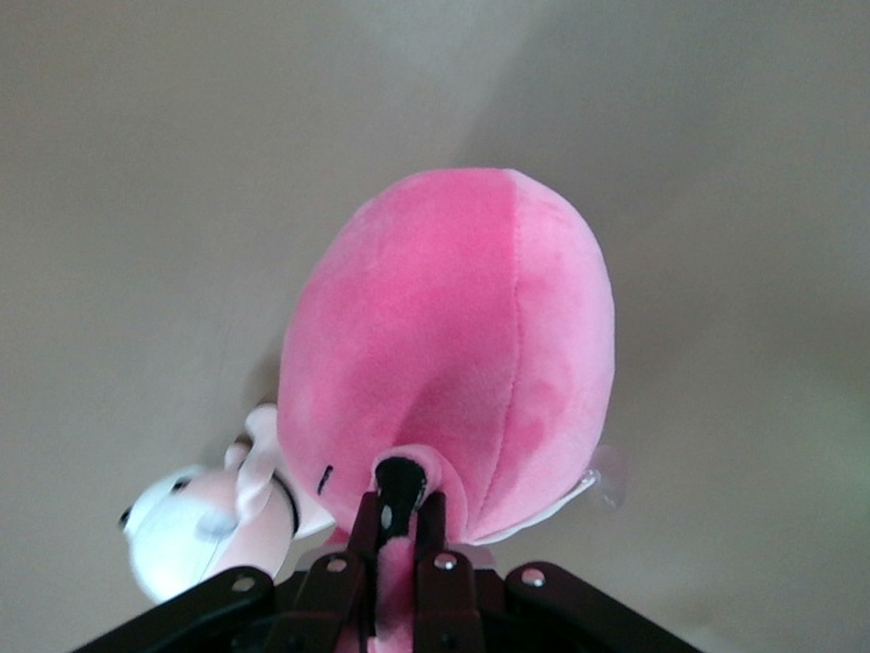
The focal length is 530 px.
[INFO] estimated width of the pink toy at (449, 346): 11.3 centimeters
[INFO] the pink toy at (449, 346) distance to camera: 16.1 centimeters
